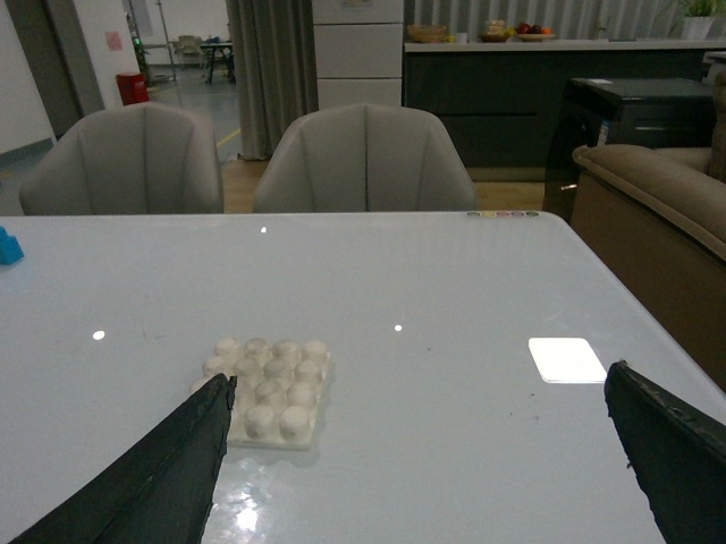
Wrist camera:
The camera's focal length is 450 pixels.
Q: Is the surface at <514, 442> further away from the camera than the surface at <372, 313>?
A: no
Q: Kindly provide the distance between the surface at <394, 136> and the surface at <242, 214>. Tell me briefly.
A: Looks like 370mm.
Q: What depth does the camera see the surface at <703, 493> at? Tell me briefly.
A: 74mm, roughly.
